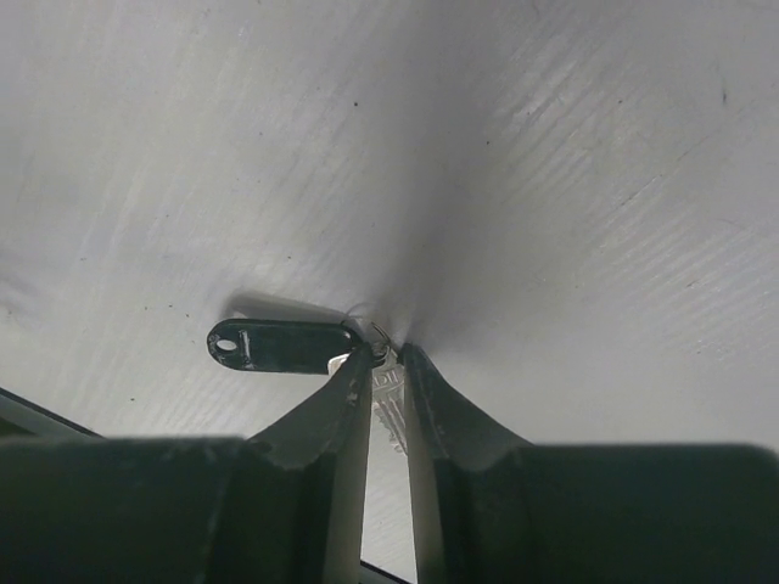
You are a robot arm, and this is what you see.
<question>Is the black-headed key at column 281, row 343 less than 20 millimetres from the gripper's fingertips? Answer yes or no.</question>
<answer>no</answer>
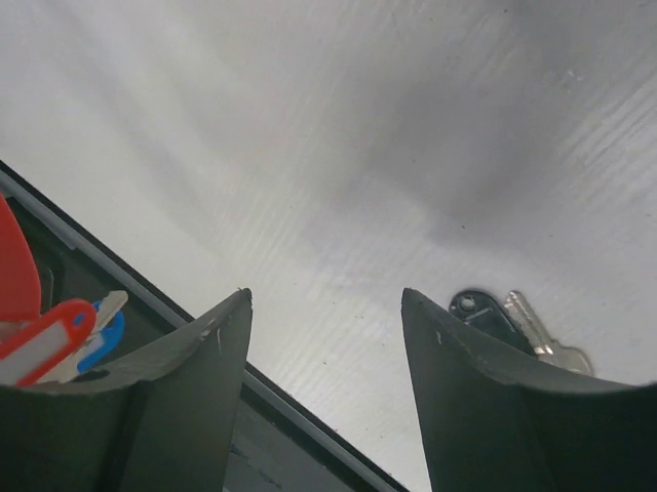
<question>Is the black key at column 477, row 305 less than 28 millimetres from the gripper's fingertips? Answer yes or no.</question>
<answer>no</answer>
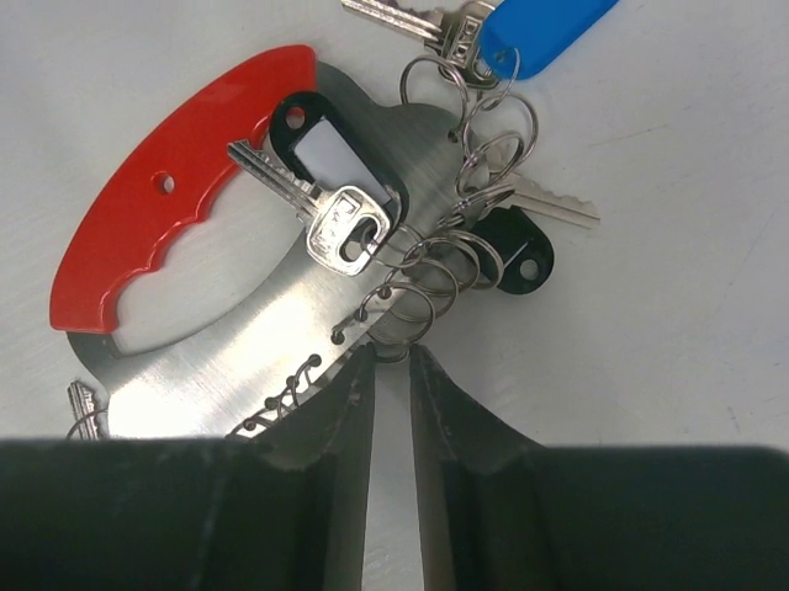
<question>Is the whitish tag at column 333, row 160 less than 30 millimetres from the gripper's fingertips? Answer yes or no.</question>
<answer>no</answer>
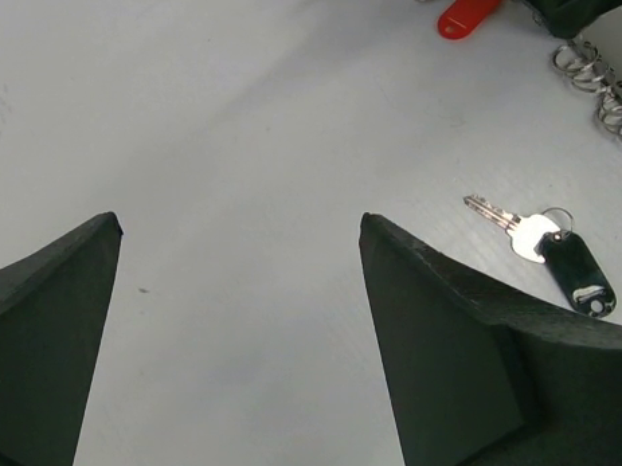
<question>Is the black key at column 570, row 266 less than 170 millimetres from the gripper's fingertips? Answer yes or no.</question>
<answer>no</answer>
